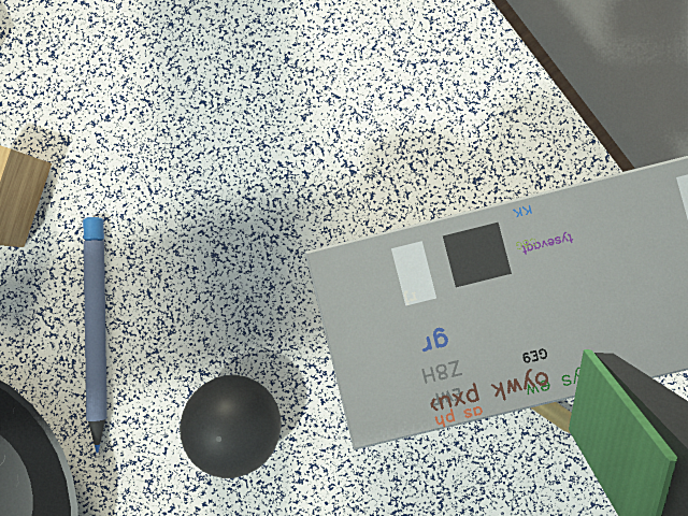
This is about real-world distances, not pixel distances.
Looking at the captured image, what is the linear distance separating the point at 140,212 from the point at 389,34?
144 millimetres

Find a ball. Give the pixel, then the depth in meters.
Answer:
(230, 426), 0.238 meters

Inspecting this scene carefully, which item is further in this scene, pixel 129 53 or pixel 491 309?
pixel 129 53

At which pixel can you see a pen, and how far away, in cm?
(95, 327), 27.5 cm

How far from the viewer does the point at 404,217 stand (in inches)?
11.00

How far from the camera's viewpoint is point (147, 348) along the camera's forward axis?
28.2cm

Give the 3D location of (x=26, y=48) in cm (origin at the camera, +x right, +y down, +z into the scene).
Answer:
(-15.3, -10.1, 28.8)

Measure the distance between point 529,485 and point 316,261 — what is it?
0.17m

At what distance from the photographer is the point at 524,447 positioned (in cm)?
27.4

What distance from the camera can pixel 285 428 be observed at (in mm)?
279

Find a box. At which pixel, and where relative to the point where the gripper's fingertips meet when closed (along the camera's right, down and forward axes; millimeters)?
[505,302], offset (60, -7, 79)

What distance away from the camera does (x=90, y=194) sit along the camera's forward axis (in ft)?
0.94

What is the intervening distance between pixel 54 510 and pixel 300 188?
0.18m

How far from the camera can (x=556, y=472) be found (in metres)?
0.27

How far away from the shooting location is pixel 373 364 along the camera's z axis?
180mm

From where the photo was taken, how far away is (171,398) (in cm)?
28.1

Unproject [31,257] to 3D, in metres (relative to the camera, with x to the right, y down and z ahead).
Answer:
(-0.149, 0.000, 0.285)

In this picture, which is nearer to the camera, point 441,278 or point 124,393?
point 441,278

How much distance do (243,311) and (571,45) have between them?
0.75 meters

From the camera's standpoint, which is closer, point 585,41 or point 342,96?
point 342,96
